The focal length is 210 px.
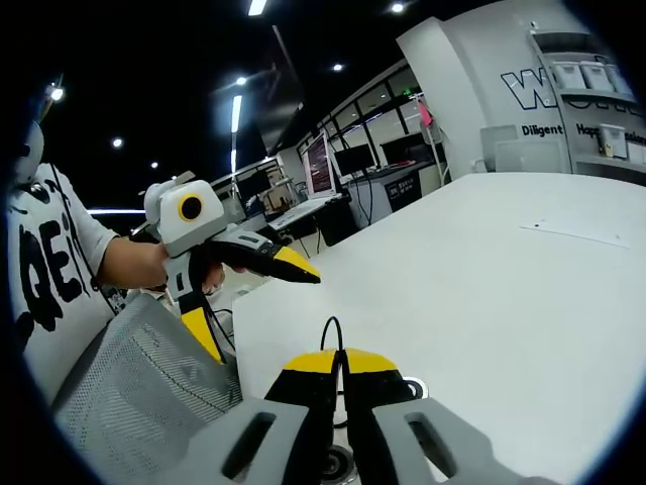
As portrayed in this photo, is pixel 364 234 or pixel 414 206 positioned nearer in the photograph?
pixel 364 234

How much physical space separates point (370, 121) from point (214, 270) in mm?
4395

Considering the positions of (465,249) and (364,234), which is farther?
(364,234)

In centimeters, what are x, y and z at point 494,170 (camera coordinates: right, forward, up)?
(169.4, 166.5, 82.2)

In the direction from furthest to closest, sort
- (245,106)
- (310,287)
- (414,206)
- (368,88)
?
(368,88) → (245,106) → (414,206) → (310,287)

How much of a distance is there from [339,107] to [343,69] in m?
1.343

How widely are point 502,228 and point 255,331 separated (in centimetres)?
54.6

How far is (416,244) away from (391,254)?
0.064 m

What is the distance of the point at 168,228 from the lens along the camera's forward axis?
0.535ft

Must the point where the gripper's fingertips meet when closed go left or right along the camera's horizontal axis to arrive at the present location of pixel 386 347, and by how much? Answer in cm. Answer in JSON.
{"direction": "right", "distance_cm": 6.1}

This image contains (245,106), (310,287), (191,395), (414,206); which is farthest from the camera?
(245,106)

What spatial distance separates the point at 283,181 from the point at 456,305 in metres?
4.028

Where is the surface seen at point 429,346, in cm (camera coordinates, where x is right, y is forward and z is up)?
(11.0, 20.8, -11.1)

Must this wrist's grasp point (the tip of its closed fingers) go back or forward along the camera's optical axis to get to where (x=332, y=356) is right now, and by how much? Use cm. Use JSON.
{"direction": "back", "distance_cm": 3.2}

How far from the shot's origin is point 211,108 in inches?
93.66

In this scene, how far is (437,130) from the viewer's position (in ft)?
6.667

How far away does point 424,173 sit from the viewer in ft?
7.082

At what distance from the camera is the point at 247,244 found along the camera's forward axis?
0.211 meters

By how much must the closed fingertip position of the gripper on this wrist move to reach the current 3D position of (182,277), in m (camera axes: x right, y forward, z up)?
(-0.146, 0.039, 0.034)

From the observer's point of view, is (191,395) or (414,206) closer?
(191,395)

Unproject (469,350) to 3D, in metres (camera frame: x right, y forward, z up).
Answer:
(0.147, 0.176, -0.109)

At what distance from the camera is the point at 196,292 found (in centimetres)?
15.7

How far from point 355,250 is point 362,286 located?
182 millimetres

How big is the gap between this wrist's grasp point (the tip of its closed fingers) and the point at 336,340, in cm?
16.6

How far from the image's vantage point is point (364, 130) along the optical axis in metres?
3.906

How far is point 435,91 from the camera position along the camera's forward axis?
72.02 inches

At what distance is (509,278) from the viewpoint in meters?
0.232
